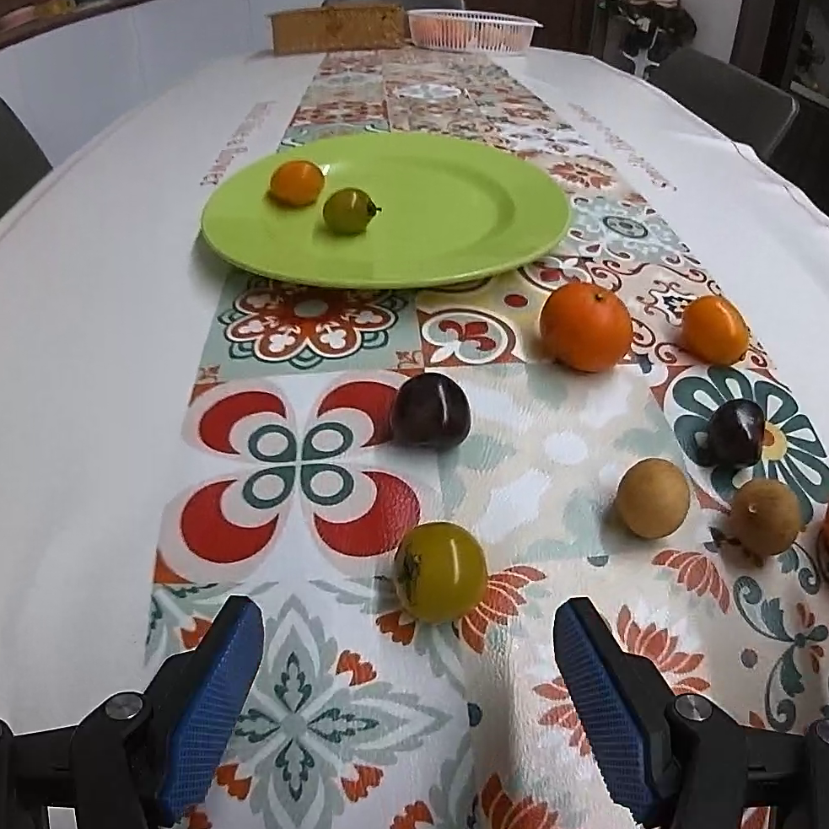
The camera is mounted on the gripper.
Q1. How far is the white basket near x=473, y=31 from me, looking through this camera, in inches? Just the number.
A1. 27.6

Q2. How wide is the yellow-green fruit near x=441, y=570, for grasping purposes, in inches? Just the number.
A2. 1.0

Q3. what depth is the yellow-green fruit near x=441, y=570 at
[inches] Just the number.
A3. 5.4

